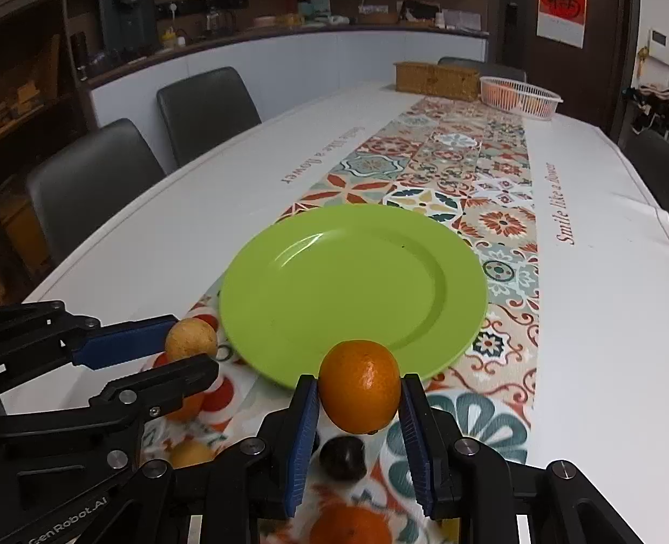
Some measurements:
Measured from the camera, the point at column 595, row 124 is 1.611m away.
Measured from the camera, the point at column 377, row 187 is 0.428m away.
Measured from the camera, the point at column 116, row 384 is 0.098m away.
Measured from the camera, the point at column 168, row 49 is 1.125m away.
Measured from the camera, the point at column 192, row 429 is 0.197m away.
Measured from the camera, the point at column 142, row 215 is 0.445m away.
